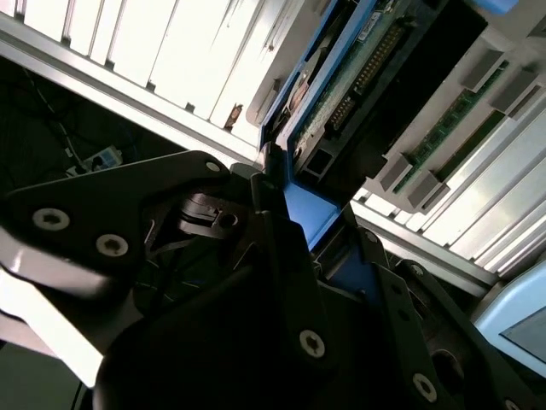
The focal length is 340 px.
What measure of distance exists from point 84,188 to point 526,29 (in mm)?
339

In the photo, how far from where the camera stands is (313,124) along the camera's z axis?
13.6 centimetres

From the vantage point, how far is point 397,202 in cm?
34.9

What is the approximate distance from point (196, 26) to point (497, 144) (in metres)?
0.302

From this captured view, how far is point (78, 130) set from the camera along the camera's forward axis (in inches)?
47.84

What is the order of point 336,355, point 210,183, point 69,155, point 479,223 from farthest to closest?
1. point 69,155
2. point 479,223
3. point 210,183
4. point 336,355

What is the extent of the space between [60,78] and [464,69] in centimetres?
35.9

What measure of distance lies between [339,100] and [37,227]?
9.6 centimetres

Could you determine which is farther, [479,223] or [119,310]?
[479,223]

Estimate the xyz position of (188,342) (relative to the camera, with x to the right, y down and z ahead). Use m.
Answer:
(-0.015, 0.026, 0.062)

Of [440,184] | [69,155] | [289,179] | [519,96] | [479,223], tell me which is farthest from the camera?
[69,155]

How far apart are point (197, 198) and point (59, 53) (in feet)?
0.951

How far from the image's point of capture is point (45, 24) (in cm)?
28.9

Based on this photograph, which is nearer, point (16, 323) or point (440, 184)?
point (16, 323)

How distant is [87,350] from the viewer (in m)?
0.061

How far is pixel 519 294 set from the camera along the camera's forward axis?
372mm

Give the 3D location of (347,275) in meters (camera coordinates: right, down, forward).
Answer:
(0.026, 0.024, 0.114)

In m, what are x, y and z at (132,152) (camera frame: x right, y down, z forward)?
(-0.519, -0.189, 1.253)

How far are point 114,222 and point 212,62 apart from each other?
0.262 meters

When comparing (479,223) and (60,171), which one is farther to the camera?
(60,171)

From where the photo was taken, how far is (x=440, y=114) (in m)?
0.304

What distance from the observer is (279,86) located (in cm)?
29.8

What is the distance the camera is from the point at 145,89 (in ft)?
1.030
